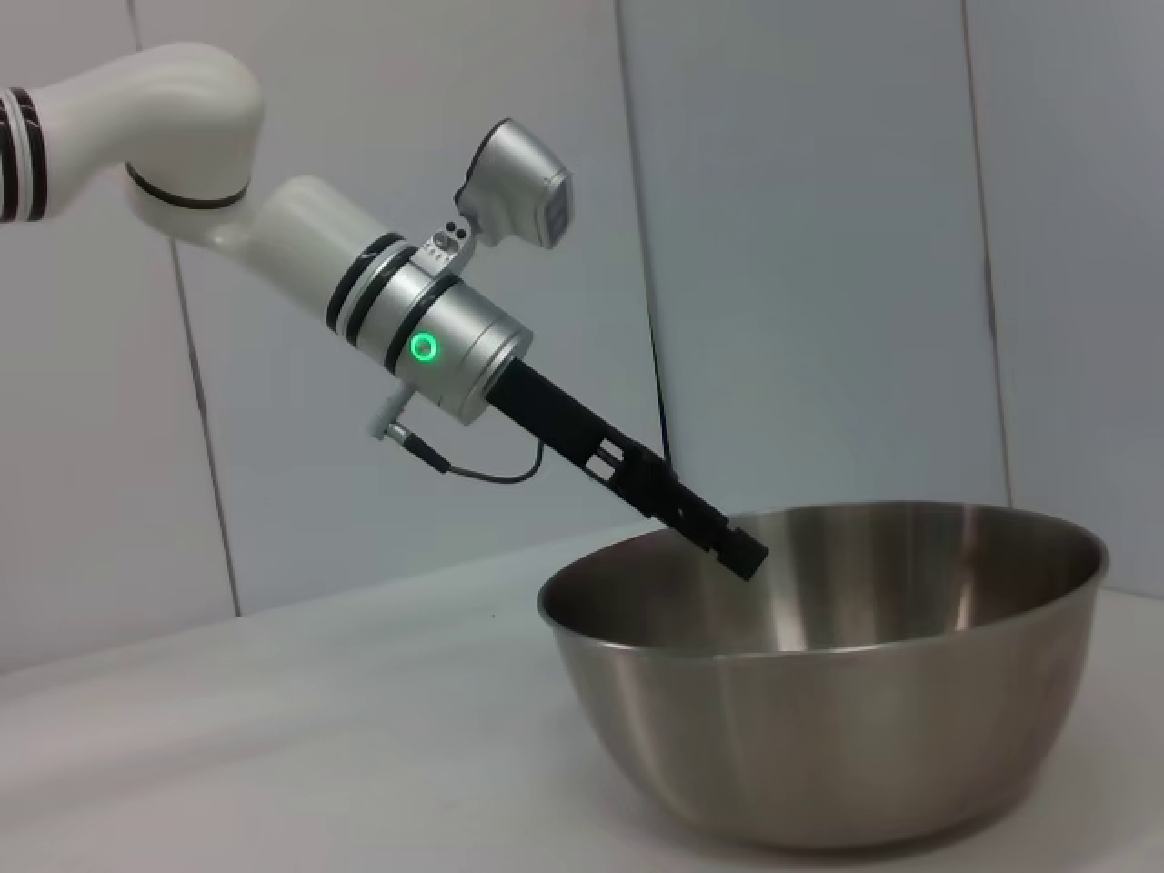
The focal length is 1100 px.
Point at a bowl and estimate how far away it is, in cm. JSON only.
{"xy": [857, 728], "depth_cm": 36.1}
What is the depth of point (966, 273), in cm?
71.4
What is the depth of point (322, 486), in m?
0.896
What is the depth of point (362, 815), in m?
0.478
